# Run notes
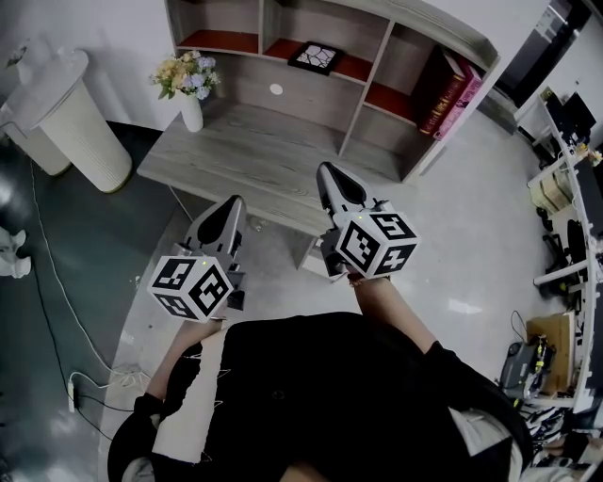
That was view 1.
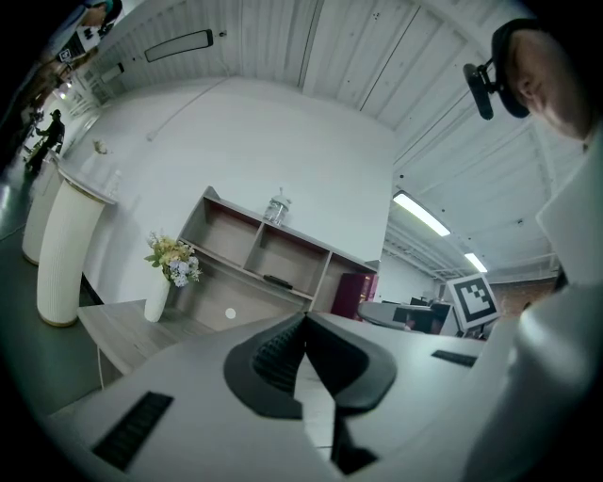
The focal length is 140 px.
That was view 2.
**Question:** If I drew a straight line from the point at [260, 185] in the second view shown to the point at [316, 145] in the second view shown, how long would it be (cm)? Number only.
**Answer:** 49.9

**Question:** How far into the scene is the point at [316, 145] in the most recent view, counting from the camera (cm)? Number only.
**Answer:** 86.1

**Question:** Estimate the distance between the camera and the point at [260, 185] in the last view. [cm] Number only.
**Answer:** 72.5

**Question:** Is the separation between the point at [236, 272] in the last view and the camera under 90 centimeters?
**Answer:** Yes

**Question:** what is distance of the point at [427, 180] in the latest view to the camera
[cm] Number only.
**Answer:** 148.1

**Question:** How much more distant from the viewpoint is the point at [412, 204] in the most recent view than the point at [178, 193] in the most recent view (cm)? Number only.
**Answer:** 84.8

